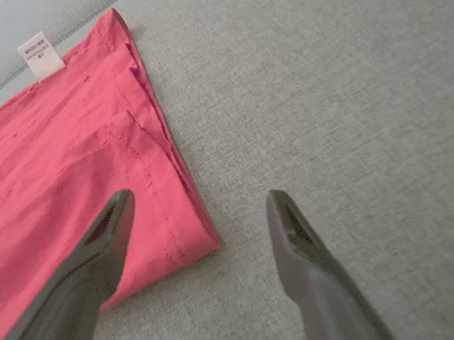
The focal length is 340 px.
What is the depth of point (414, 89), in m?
0.138
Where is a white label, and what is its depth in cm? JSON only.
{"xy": [39, 54], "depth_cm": 27.8}
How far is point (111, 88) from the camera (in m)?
0.227
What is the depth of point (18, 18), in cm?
63.1
